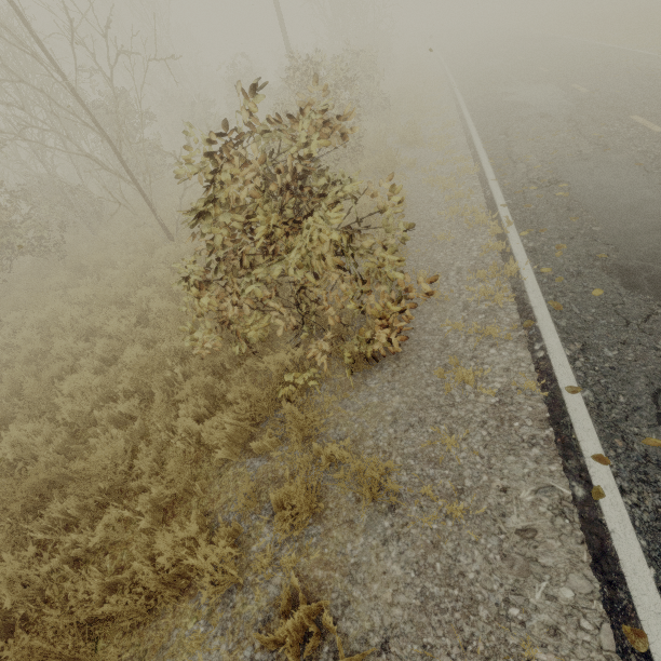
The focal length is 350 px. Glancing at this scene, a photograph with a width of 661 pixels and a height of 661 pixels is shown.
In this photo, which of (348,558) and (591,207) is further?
(591,207)

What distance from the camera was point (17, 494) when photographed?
4116mm

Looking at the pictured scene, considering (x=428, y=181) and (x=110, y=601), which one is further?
(x=428, y=181)

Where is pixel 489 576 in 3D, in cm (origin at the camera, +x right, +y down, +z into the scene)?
(130, 201, 284)

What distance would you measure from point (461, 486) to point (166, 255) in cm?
880

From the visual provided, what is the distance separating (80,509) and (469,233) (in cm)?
755

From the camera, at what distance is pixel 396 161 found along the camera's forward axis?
10.3 m

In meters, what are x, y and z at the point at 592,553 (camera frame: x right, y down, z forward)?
(2.07, 1.76, 2.74)

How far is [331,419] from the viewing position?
4339 millimetres

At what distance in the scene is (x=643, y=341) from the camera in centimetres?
387

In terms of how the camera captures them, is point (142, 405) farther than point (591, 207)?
No

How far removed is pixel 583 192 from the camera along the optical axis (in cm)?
656

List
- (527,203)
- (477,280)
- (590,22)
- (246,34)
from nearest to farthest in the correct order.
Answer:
1. (477,280)
2. (527,203)
3. (590,22)
4. (246,34)

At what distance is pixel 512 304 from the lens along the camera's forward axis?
5.03 meters

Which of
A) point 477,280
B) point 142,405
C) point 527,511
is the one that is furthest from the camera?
point 477,280

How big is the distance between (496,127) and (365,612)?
42.1ft

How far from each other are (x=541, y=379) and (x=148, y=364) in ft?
17.9

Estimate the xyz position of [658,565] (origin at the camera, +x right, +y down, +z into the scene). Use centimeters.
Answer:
(239, 171, 252)

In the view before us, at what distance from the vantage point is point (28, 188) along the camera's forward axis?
11.7m

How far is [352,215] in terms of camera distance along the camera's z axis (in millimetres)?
8630

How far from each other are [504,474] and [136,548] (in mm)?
4031

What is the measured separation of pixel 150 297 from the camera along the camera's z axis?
7.47 meters

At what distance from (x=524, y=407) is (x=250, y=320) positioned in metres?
3.49
